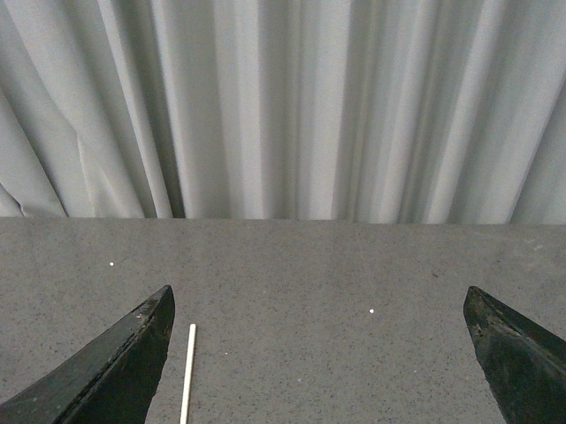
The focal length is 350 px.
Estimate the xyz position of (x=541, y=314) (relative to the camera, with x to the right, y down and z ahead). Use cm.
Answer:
(34.7, 13.2, 46.8)

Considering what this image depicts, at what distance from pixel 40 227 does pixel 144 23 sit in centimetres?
41.7

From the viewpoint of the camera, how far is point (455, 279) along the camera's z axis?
1.736 ft

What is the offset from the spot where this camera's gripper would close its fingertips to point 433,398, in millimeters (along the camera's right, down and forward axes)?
(150, 170, 267)

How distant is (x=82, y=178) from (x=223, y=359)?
454 mm

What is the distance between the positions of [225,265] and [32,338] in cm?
26.4

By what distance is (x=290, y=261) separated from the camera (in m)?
0.57

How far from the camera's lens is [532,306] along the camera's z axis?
0.48 meters

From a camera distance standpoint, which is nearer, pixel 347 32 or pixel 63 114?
pixel 347 32

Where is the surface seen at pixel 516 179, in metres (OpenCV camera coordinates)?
(0.412, -0.064, 0.616)

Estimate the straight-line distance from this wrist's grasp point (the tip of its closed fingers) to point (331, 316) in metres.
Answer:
0.39

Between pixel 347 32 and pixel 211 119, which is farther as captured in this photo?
pixel 211 119

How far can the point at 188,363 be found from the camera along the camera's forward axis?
40.2 centimetres

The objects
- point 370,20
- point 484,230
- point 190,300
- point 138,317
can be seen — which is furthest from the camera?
point 484,230

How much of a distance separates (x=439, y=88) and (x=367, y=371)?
0.46m

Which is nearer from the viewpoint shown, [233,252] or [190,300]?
[190,300]

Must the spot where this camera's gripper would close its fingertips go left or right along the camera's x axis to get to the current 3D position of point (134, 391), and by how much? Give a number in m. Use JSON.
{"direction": "left", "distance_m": 0.042}

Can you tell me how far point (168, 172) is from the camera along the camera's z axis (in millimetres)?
687

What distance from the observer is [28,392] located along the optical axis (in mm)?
64

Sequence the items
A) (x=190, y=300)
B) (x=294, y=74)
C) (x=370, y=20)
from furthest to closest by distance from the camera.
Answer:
(x=294, y=74) > (x=370, y=20) > (x=190, y=300)

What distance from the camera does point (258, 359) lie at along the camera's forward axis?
41.0 cm

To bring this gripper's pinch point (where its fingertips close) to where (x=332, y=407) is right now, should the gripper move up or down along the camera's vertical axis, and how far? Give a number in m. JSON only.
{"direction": "down", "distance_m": 0.175}

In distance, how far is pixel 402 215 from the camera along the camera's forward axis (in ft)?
2.31

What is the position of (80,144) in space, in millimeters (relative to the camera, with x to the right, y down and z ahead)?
(-347, -123, 596)

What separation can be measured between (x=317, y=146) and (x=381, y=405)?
42.2 cm

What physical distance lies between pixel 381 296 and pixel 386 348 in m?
0.09

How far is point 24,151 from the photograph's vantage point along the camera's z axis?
0.61m
